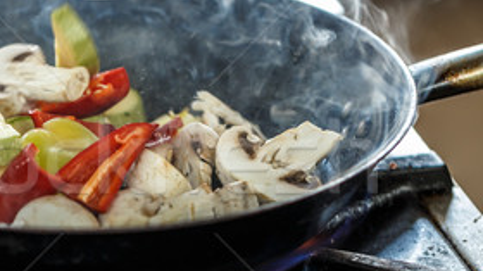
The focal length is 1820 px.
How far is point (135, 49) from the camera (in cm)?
94.8
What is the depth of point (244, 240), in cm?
72.4
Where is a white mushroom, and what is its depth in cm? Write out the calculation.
Position in the image: (257, 168)
Edges: (218, 147), (311, 185)
Span in pixels = √((311 - 218)² + (185 - 147)²) = 100 px
Actual span ≈ 4.6 cm
Distance from the camera = focal length · actual span / span in pixels = 1820 · 4.6 / 100 = 83.7 cm
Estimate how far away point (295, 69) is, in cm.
90.1
